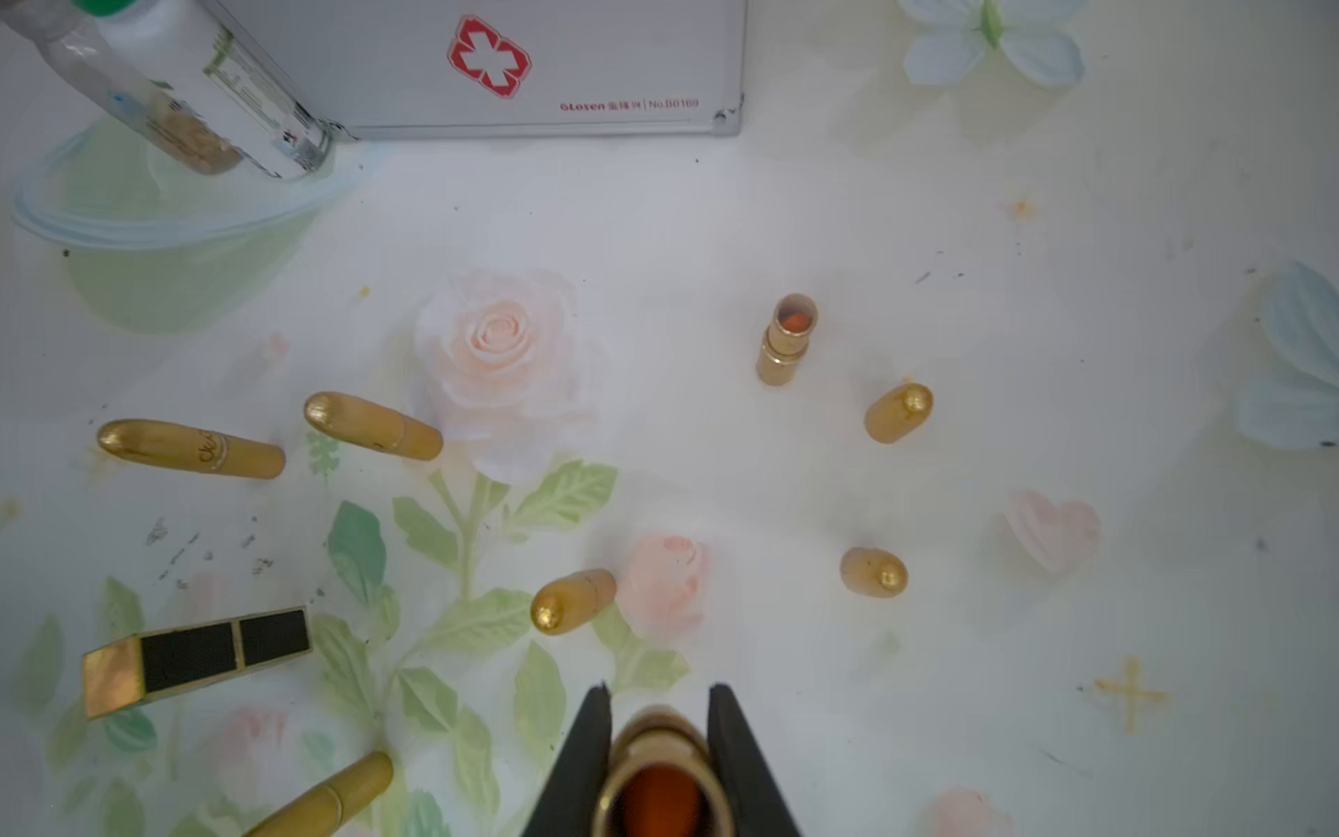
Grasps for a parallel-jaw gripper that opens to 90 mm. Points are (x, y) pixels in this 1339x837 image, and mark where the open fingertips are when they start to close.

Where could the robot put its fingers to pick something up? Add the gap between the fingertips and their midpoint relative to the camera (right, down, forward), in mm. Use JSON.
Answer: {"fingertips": [[863, 381], [915, 458]], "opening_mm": 40, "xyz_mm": [108, -8, 218]}

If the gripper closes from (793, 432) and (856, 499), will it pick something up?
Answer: No

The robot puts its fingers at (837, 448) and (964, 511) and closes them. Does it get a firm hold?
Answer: No

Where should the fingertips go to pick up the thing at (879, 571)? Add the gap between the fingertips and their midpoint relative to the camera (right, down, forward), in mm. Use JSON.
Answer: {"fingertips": [[856, 616], [870, 522]], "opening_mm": 39, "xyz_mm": [92, 55, 208]}

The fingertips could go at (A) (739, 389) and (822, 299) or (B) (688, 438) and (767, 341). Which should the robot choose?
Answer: A

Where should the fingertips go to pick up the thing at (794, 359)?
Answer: [[739, 346], [827, 349]]

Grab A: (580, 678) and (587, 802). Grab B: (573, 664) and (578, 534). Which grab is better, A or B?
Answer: B

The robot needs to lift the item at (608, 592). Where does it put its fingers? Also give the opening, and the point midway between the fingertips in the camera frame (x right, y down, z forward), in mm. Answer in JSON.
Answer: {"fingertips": [[504, 596], [655, 597]], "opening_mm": 62, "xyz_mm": [-32, 60, 188]}

